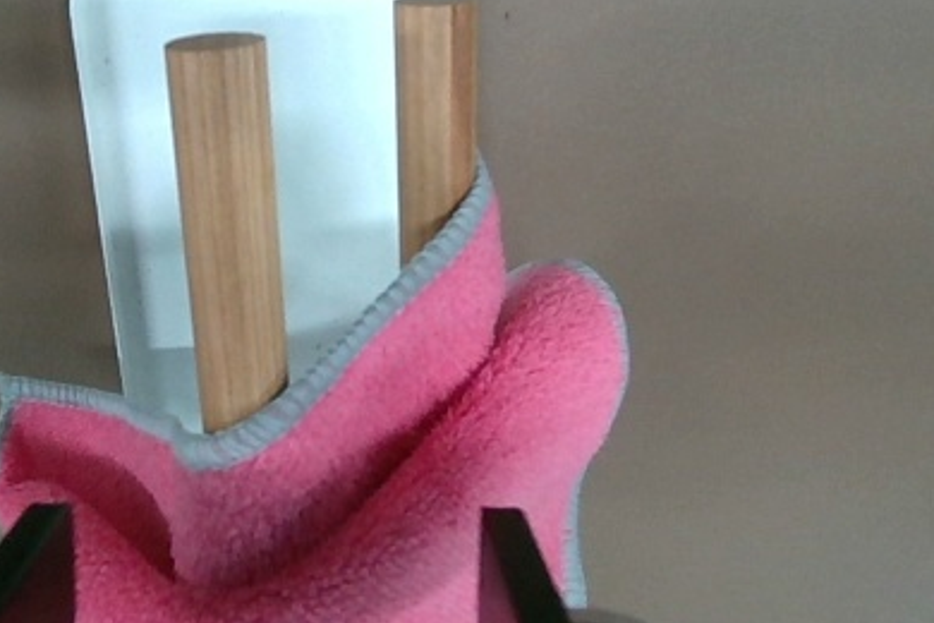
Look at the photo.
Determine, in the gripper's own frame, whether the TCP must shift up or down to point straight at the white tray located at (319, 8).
up
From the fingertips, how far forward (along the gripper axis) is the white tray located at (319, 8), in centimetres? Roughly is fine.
10 cm
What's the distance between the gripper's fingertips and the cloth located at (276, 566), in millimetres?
11 mm
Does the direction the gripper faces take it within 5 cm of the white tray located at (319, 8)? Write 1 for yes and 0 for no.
0
